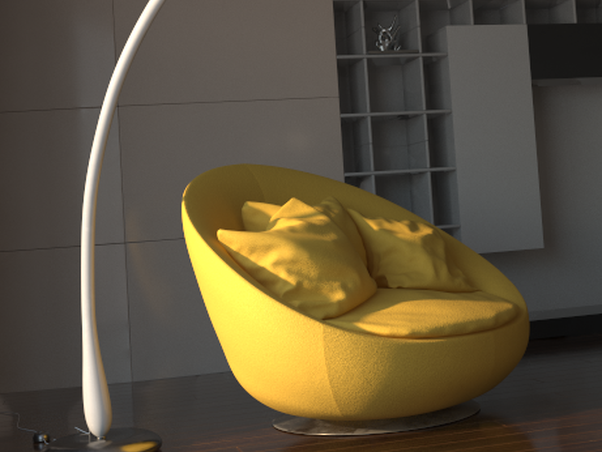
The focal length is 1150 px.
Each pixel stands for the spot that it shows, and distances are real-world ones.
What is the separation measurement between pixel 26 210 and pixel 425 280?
7.74 feet

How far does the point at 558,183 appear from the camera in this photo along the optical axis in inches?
270

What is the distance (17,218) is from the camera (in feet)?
19.5

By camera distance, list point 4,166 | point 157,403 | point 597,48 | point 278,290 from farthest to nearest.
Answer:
1. point 597,48
2. point 4,166
3. point 157,403
4. point 278,290

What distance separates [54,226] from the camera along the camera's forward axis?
5.95 m

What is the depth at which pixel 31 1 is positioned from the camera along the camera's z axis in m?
5.94

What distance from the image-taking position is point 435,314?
13.3ft

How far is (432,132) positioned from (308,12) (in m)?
1.08

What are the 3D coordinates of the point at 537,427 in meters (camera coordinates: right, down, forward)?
(0.81, 0.69, 3.93)

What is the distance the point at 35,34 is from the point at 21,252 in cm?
110

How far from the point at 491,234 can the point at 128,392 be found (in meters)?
2.13

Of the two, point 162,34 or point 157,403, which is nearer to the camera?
point 157,403

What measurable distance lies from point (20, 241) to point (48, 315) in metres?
0.40

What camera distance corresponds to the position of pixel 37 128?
19.5 feet

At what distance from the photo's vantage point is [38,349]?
5.96m

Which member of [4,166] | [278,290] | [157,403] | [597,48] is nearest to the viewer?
[278,290]

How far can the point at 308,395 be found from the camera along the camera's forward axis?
386cm

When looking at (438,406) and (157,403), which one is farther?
(157,403)

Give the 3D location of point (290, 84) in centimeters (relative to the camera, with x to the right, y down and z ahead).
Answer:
(-5, -76, 614)

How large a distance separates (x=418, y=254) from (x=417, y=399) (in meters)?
0.82

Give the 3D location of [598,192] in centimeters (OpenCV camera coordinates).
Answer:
(182, -20, 691)

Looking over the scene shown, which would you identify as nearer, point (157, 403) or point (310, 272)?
point (310, 272)

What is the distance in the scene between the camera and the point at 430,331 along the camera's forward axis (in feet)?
12.8
